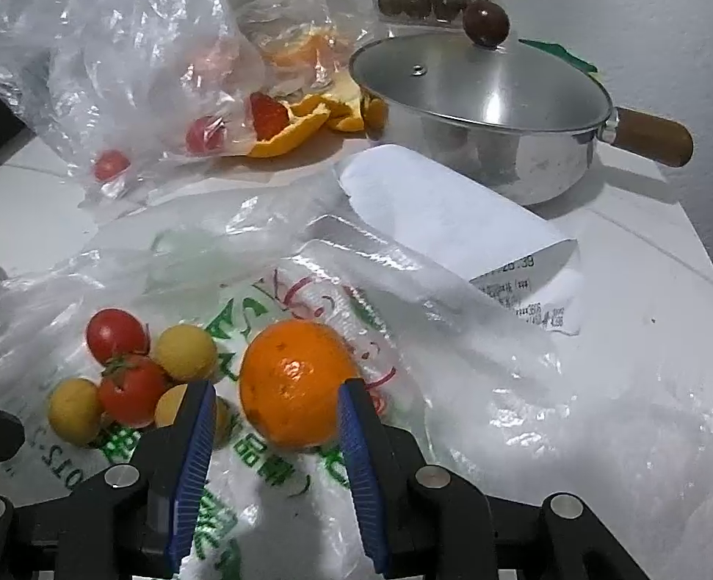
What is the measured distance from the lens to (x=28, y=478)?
0.139 meters

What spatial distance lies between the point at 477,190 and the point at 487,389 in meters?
0.071

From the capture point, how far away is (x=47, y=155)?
0.329 meters

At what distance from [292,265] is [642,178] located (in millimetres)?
286

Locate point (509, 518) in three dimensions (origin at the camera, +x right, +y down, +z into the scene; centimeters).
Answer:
(3.0, 4.2, 7.3)

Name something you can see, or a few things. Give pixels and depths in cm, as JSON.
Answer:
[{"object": "lidded steel pot", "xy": [488, 108], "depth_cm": 25.9}, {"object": "receipt", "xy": [451, 218], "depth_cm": 15.3}]

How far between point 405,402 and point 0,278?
0.253m

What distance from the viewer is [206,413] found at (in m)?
0.103

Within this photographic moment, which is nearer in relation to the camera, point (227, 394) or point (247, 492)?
point (247, 492)

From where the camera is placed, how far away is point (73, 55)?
0.758 feet

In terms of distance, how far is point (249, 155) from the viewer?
0.280 metres

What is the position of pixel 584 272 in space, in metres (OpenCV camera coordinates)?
(0.125, -0.008, 0.225)

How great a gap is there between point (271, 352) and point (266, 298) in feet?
0.142

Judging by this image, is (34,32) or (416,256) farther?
(34,32)

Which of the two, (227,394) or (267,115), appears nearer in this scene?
(227,394)

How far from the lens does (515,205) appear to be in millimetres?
163

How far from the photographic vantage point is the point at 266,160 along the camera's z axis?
0.297m

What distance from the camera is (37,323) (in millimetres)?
175
